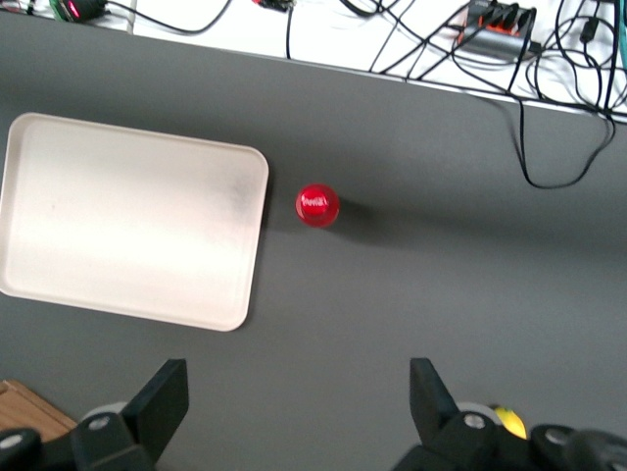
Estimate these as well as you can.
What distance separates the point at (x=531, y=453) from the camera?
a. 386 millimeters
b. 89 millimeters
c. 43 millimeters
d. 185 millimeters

b

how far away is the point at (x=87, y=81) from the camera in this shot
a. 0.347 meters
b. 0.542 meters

b

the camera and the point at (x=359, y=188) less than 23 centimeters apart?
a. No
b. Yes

a

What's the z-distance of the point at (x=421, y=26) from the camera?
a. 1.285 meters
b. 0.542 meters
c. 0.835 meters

b

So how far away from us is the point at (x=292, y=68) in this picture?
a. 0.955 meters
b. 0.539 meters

b

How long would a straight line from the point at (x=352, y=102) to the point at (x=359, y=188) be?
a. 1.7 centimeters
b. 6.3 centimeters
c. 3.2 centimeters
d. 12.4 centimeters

d

